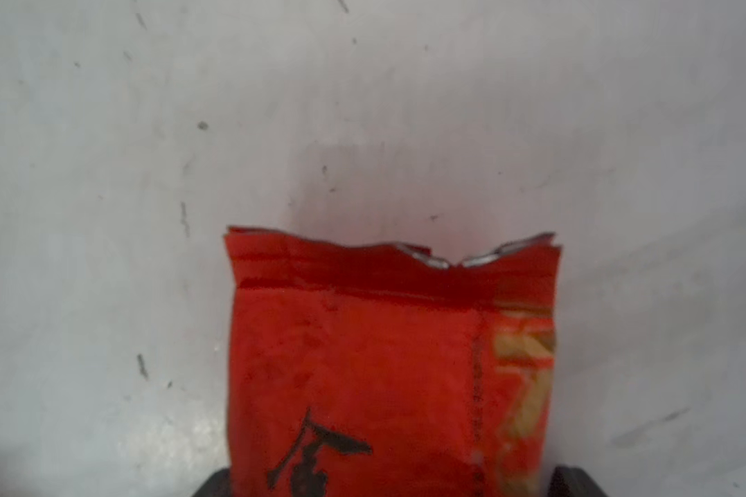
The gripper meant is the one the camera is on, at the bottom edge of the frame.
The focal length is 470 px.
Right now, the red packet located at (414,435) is 0.029 m from the gripper tips.
